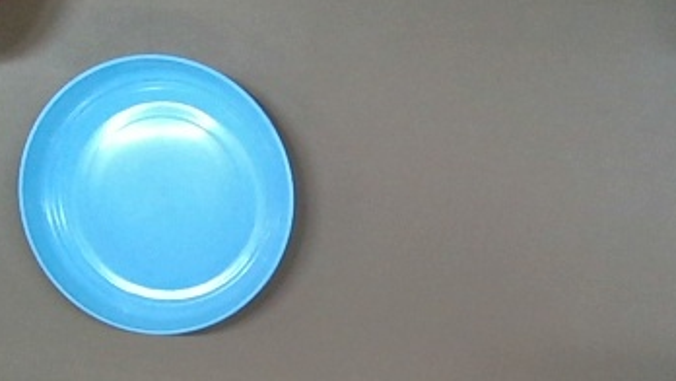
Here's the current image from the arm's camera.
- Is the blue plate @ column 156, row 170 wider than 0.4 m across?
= No
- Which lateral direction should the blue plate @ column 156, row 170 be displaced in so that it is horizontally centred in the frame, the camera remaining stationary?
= right
